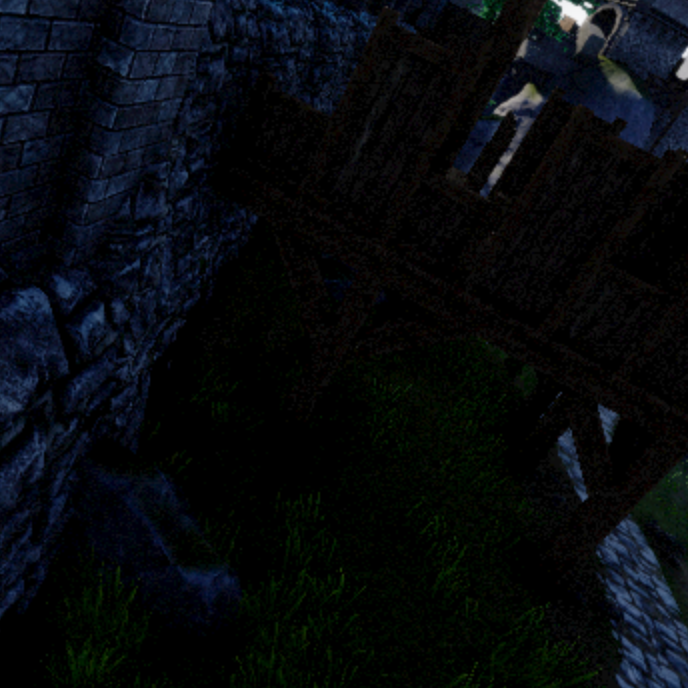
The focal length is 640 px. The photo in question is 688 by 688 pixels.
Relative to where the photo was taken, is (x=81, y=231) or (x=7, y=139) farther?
(x=81, y=231)

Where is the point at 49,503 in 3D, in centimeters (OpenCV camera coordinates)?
(-242, 127, 506)

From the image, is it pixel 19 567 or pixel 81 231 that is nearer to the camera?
pixel 81 231

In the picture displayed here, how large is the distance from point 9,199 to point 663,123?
52528mm

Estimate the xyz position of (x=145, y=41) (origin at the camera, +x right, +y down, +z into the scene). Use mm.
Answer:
(-1292, -1958, 3880)

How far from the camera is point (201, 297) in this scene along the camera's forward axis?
8.47m

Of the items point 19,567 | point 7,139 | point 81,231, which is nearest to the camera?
point 7,139

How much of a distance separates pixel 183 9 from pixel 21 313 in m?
2.32

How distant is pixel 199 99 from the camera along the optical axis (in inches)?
238

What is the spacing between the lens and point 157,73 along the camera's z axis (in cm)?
426

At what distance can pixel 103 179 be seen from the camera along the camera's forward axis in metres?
4.34

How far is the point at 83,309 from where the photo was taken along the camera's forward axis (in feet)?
15.6

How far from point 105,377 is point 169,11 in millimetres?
2843

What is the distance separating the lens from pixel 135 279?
17.3 feet

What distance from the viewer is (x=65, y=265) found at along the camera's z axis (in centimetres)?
462

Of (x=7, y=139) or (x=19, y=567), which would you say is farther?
(x=19, y=567)

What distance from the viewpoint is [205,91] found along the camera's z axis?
19.7 ft

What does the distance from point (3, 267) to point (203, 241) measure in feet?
12.2

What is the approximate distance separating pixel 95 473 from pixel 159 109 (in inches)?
126

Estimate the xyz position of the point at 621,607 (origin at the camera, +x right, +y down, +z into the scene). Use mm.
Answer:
(3907, 3733, 9965)

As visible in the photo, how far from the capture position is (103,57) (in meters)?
3.90

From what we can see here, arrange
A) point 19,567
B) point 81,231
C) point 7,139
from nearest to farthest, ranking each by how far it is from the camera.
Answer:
1. point 7,139
2. point 81,231
3. point 19,567

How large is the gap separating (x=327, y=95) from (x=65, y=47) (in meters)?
8.64
